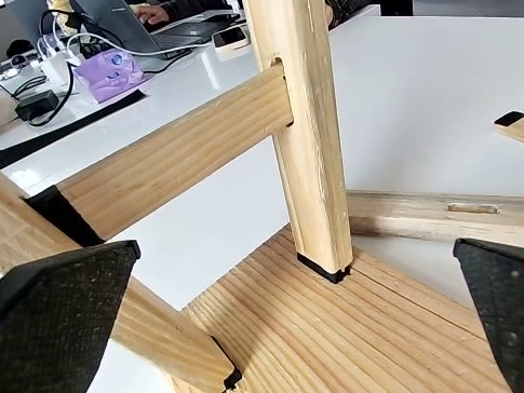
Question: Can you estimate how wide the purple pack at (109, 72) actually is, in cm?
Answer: 10.9 centimetres

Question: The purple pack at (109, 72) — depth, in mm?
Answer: 687 millimetres

